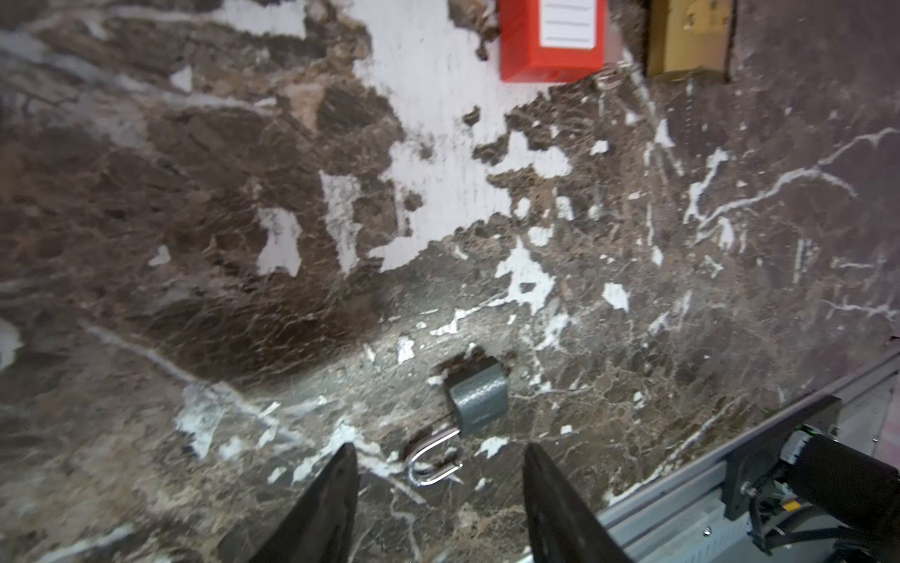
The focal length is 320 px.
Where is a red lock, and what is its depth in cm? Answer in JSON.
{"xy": [551, 32], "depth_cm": 11.8}
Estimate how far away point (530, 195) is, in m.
0.15
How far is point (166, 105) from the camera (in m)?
0.10
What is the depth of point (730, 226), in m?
0.22
